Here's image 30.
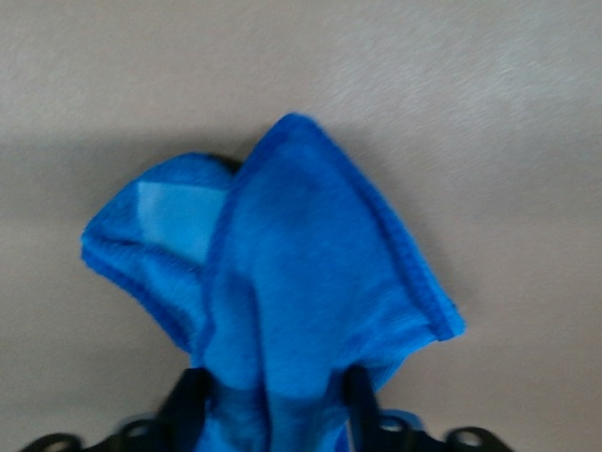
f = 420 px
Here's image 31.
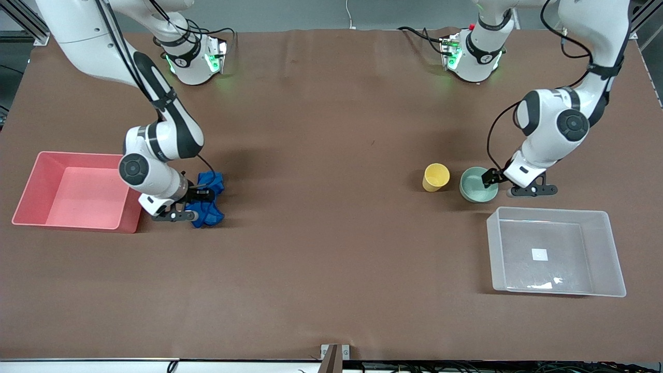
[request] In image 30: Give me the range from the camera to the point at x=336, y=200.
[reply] roughly 13.0 centimeters
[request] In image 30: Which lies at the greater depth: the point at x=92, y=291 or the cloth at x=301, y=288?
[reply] the point at x=92, y=291
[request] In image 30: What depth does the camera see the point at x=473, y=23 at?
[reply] roughly 13.0 centimeters
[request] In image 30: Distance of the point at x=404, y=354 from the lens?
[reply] roughly 14.4 centimeters
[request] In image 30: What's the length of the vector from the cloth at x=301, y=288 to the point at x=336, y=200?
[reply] roughly 2.9 centimeters
